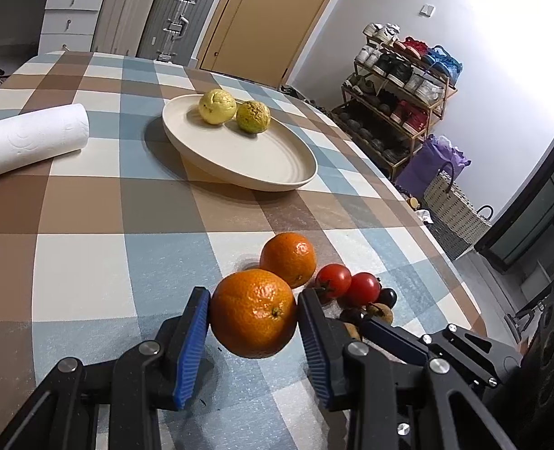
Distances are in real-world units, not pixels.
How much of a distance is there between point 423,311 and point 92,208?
0.406 m

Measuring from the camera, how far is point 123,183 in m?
0.244

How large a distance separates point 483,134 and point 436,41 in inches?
37.30

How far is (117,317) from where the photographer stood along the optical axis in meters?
0.158

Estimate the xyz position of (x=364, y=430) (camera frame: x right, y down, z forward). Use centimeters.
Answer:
(2.0, 4.4, 4.6)

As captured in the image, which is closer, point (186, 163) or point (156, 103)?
point (186, 163)

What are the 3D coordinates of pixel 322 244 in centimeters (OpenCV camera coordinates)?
(5.4, 2.3, 32.7)

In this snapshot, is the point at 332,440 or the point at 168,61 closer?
the point at 332,440

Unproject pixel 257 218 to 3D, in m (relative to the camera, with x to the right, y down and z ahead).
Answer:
(-0.022, -0.007, 0.302)

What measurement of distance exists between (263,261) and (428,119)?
1937mm

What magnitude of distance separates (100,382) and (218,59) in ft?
10.474

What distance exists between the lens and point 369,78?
2.024 m

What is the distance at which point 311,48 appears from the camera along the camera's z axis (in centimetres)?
296.0

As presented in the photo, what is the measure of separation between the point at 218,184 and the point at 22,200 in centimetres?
21.5

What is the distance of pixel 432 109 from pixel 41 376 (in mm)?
2087

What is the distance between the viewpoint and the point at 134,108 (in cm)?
35.3

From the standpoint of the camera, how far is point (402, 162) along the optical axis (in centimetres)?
183.4

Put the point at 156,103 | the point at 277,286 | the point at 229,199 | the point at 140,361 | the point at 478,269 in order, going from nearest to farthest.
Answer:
1. the point at 140,361
2. the point at 277,286
3. the point at 229,199
4. the point at 156,103
5. the point at 478,269

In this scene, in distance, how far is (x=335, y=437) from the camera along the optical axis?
0.164 meters

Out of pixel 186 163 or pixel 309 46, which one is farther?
pixel 309 46

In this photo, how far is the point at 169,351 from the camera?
0.073 meters

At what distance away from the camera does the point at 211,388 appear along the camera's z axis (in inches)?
6.18

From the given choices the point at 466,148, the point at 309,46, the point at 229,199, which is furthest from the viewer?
the point at 309,46
